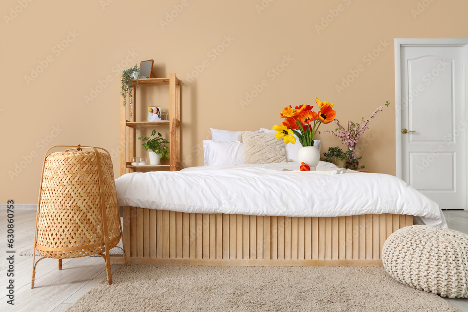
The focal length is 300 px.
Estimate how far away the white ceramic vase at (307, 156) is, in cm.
186.6
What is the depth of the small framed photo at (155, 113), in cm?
347.9
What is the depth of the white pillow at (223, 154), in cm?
294.9
